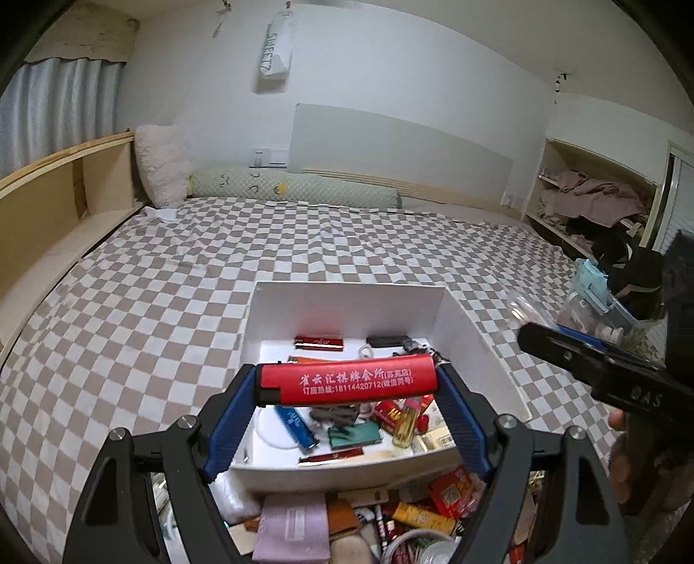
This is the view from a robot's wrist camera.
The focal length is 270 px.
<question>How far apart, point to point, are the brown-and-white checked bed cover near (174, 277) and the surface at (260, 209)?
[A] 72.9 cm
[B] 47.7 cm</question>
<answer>B</answer>
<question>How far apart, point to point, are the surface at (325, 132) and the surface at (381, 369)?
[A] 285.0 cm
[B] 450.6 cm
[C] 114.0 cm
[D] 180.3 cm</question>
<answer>C</answer>
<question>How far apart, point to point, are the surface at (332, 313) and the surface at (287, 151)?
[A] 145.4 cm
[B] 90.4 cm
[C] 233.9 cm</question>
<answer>B</answer>
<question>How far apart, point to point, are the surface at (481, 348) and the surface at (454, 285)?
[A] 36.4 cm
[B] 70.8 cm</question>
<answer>A</answer>
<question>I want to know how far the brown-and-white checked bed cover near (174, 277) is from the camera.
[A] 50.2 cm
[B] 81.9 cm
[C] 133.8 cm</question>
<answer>A</answer>
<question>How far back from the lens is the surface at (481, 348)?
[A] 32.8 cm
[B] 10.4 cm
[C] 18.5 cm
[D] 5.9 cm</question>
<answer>A</answer>
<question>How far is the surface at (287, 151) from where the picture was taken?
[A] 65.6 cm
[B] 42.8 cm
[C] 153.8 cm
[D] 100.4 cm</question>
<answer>D</answer>
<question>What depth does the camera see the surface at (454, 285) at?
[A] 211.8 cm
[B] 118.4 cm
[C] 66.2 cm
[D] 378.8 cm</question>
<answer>C</answer>
